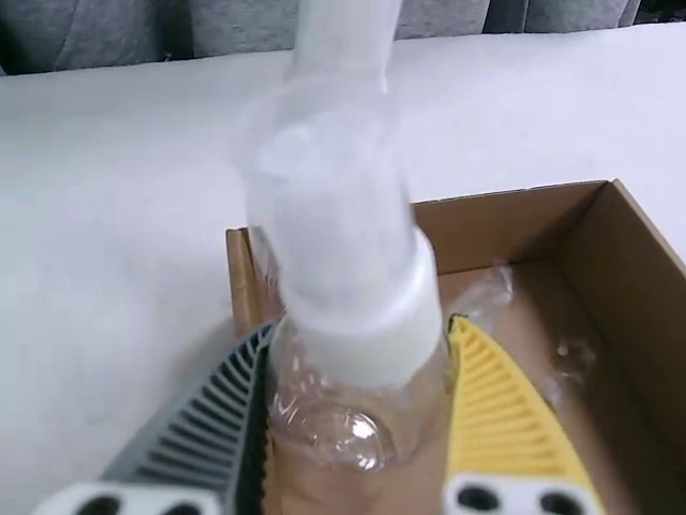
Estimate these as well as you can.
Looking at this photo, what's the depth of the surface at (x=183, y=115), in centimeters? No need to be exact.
That's 27 cm.

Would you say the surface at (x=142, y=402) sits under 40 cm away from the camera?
yes

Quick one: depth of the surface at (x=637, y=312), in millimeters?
Roughly 188 mm from the viewpoint.

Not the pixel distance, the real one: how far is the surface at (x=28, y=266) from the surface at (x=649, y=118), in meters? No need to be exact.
Roughly 0.36 m in a straight line.

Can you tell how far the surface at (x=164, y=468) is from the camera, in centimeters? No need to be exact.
8 cm or so.

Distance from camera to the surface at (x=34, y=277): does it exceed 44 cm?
no

